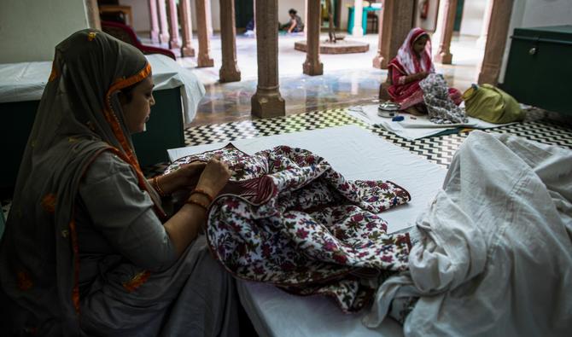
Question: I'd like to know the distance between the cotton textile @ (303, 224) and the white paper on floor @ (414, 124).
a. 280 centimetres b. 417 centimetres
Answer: a. 280 centimetres

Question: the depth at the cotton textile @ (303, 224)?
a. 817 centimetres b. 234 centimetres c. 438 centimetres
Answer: b. 234 centimetres

